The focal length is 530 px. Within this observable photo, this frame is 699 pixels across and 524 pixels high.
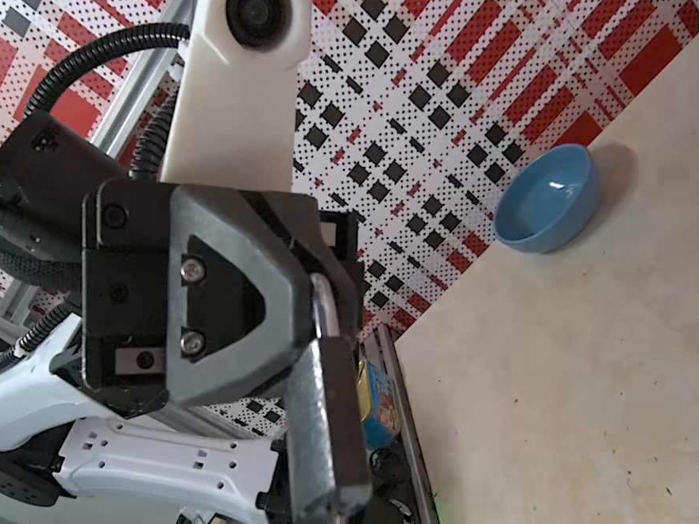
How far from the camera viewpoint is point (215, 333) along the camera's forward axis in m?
0.168

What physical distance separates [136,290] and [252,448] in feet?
1.017

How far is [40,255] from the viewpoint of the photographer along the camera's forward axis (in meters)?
0.241

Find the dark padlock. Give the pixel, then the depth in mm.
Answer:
(324, 437), 97 mm

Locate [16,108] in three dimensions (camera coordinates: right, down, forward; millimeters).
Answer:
(-372, -158, 608)

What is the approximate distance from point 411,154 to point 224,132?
49.8 centimetres

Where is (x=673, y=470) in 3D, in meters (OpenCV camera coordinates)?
(0.215, 0.131, 0.348)

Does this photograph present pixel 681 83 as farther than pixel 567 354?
Yes

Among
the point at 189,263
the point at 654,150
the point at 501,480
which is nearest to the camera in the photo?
the point at 189,263

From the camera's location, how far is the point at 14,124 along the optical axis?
0.614 meters

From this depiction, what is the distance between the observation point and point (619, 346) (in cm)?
43.7

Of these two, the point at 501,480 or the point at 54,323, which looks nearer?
the point at 54,323

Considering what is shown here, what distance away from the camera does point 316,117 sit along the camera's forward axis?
64.3 cm

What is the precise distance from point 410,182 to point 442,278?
0.467ft

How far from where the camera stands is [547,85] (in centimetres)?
65.3

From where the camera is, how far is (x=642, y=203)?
0.506 metres

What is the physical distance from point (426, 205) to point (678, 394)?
15.23 inches

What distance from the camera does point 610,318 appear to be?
0.457 metres
